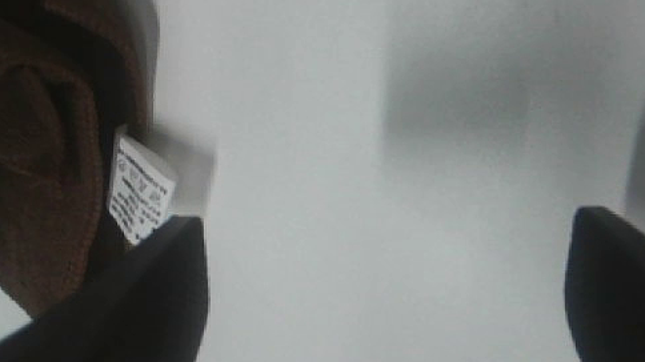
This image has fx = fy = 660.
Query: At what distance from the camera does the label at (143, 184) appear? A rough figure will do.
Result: That's 8 in.
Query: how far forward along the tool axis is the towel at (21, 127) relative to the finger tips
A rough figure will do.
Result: It's 4 in.
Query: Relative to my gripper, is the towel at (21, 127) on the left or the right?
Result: Left, judging by the image.
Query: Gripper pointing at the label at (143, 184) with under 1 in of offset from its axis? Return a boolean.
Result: False
